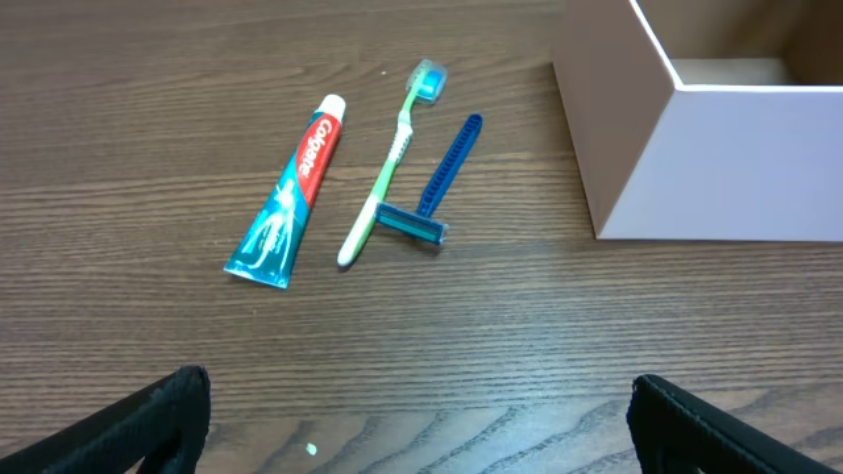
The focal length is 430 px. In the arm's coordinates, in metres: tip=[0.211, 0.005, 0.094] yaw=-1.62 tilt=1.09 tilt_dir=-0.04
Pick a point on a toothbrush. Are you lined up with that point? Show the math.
Toothbrush: at (426, 83)
Where the gripper would land if lowered straight down: (425, 466)
Gap right in the image ≈ -0.001 m
Gap up in the image ≈ 0.259 m
Image right, in the arm's axes = (cos(yaw), sin(yaw)) = (cos(-1.62), sin(-1.62)) = (-0.049, -0.999)
Image up, in the arm's axes = (-sin(yaw), cos(yaw)) = (0.999, -0.049)
Move = gap right · image right + gap up · image up = -0.001 · (-0.049, -0.999) + 0.259 · (0.999, -0.049) = (0.259, -0.012) m
Target = tip + move = (0.211, 0.005) + (0.259, -0.012) = (0.470, -0.007) m
Length of the move = √(0.259² + (-0.012)²) = 0.259 m
Lined up (within 0.02 m)? 0.259 ≥ 0.02, so no
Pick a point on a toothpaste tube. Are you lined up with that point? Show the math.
Toothpaste tube: at (261, 261)
Where the gripper would land if lowered straight down: (425, 466)
Gap right in the image ≈ -0.090 m
Gap up in the image ≈ 0.098 m
Image right, in the arm's axes = (cos(yaw), sin(yaw)) = (cos(-1.62), sin(-1.62)) = (-0.049, -0.999)
Image up, in the arm's axes = (-sin(yaw), cos(yaw)) = (0.999, -0.049)
Move = gap right · image right + gap up · image up = -0.090 · (-0.049, -0.999) + 0.098 · (0.999, -0.049) = (0.102, 0.085) m
Target = tip + move = (0.211, 0.005) + (0.102, 0.085) = (0.313, 0.090) m
Length of the move = √(0.102² + 0.085²) = 0.133 m
Lined up (within 0.02 m)? 0.133 ≥ 0.02, so no
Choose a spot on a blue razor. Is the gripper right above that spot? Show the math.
Blue razor: at (416, 224)
Where the gripper would land if lowered straight down: (425, 466)
Gap right in the image ≈ -0.006 m
Gap up in the image ≈ 0.119 m
Image right, in the arm's axes = (cos(yaw), sin(yaw)) = (cos(-1.62), sin(-1.62)) = (-0.049, -0.999)
Image up, in the arm's axes = (-sin(yaw), cos(yaw)) = (0.999, -0.049)
Move = gap right · image right + gap up · image up = -0.006 · (-0.049, -0.999) + 0.119 · (0.999, -0.049) = (0.119, 0.000) m
Target = tip + move = (0.211, 0.005) + (0.119, 0.000) = (0.330, 0.005) m
Length of the move = √(0.119² + 0.000²) = 0.119 m
Lined up (within 0.02 m)? 0.119 ≥ 0.02, so no
